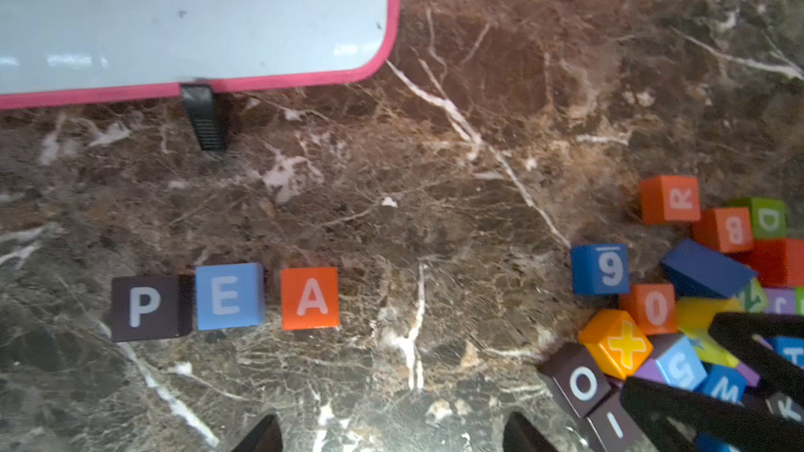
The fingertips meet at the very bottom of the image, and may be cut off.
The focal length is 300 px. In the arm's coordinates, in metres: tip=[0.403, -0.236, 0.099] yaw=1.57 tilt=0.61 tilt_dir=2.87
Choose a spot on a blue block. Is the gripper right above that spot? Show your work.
Blue block: at (230, 286)
Spot straight below the gripper: (364, 369)
Gap right in the image ≈ -0.070 m
Gap up in the image ≈ 0.044 m
Image right, in the arm's axes = (cos(yaw), sin(yaw)) = (cos(1.57), sin(1.57)) = (0.001, 1.000)
Image up, in the arm's axes = (-sin(yaw), cos(yaw)) = (-1.000, 0.001)
Move = gap right × image right + gap up × image up = -0.070 × (0.001, 1.000) + 0.044 × (-1.000, 0.001) = (-0.044, -0.070) m
New position = tip + move = (0.403, -0.236) + (-0.044, -0.070) = (0.359, -0.306) m
Distance to move = √((-0.044)² + (-0.070)²) = 0.083 m
Lined up (within 0.02 m)? 0.083 ≥ 0.02, so no
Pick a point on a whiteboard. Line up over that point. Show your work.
Whiteboard: at (55, 52)
Spot straight below the gripper: (364, 369)
Gap right in the image ≈ -0.138 m
Gap up in the image ≈ 0.137 m
Image right, in the arm's axes = (cos(yaw), sin(yaw)) = (cos(1.57), sin(1.57)) = (0.001, 1.000)
Image up, in the arm's axes = (-sin(yaw), cos(yaw)) = (-1.000, 0.001)
Move = gap right × image right + gap up × image up = -0.138 × (0.001, 1.000) + 0.137 × (-1.000, 0.001) = (-0.137, -0.138) m
New position = tip + move = (0.403, -0.236) + (-0.137, -0.138) = (0.266, -0.374) m
Distance to move = √((-0.137)² + (-0.138)²) = 0.194 m
Already lined up (within 0.02 m)? 0.194 ≥ 0.02, so no
